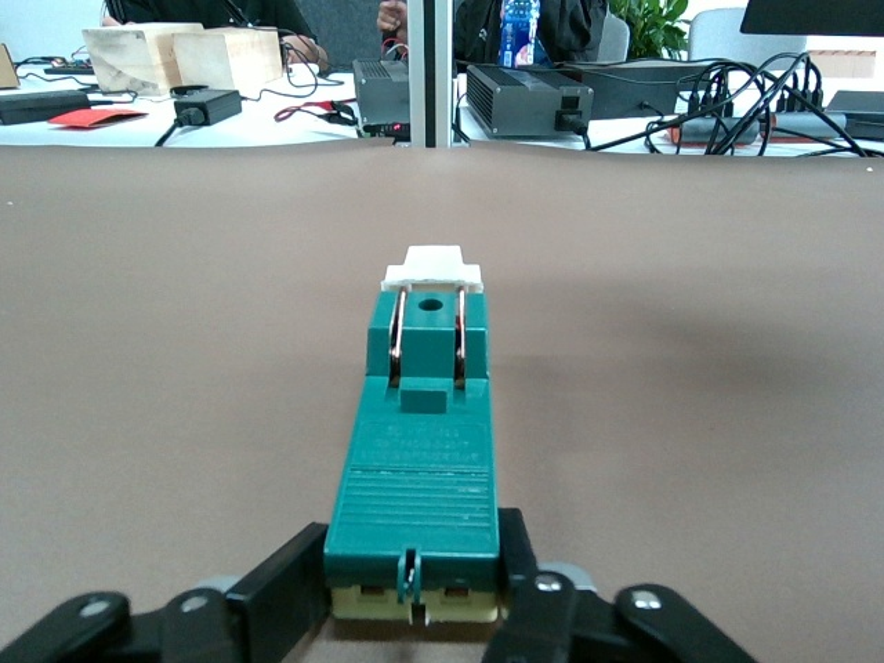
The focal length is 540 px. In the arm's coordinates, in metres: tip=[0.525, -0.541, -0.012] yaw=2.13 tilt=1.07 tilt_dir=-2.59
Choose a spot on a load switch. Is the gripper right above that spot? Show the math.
Load switch: at (421, 463)
Spot straight below the gripper: (412, 539)
Offset right in the picture: about 0.004 m
Offset up in the picture: about 0.000 m
Picture right, in the arm's axes = (cos(yaw), sin(yaw)) = (cos(2.13), sin(2.13)) = (-0.531, 0.848)
Picture up, in the arm's axes = (-sin(yaw), cos(yaw)) = (-0.848, -0.531)
Move = offset right * picture right + offset up * picture up = 0.004 * (-0.531, 0.848) + 0.000 * (-0.848, -0.531) = (-0.002, 0.003) m
Target = tip + move = (0.525, -0.541) + (-0.002, 0.003) = (0.523, -0.538) m
Distance to move = sqrt((-0.002)^2 + 0.003^2) = 0.004 m
Lined up (within 0.02 m)? 0.004 < 0.02, so yes
